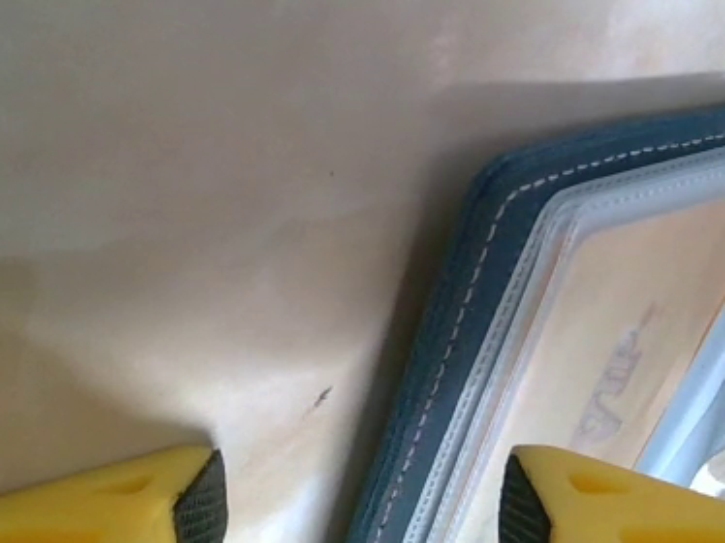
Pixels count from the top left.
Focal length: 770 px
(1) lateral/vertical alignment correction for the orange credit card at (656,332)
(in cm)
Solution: 4.7 cm to the right / 0.1 cm up
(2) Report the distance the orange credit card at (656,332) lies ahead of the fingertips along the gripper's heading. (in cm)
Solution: About 3.0 cm
